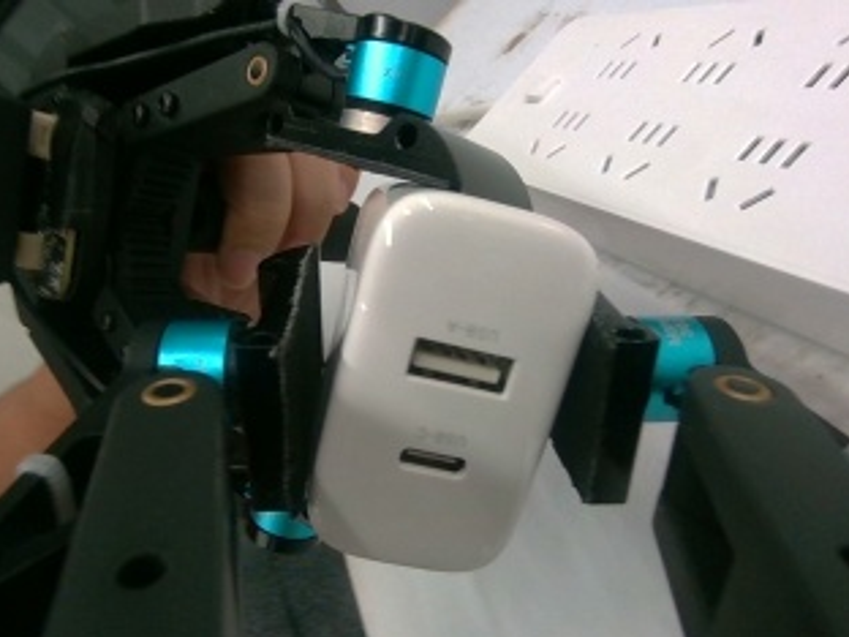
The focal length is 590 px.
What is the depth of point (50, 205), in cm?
13.7
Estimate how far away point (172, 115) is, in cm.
11.8
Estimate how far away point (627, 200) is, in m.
0.177
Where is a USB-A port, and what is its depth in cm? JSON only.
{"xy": [461, 366], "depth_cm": 8.4}
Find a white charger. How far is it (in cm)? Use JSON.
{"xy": [469, 300], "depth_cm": 8.1}
